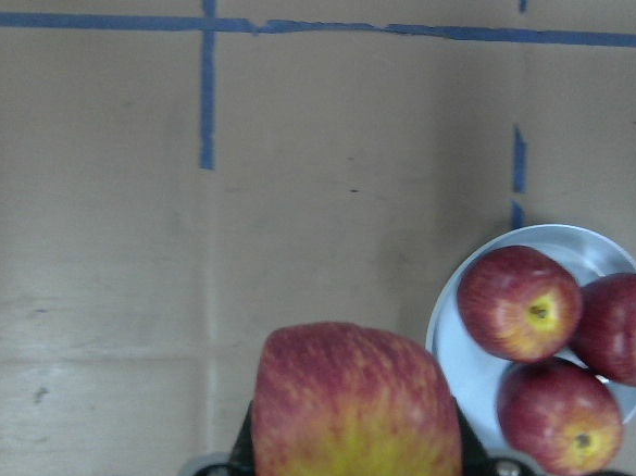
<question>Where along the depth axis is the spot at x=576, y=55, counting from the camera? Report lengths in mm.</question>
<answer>386</answer>
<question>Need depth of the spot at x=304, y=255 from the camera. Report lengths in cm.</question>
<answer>37.3</answer>
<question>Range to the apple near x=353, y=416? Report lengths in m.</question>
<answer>0.111</answer>
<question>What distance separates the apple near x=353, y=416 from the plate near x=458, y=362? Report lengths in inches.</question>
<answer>11.5</answer>
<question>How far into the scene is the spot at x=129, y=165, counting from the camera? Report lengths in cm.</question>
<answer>35.8</answer>
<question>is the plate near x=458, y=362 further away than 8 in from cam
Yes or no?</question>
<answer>Yes</answer>
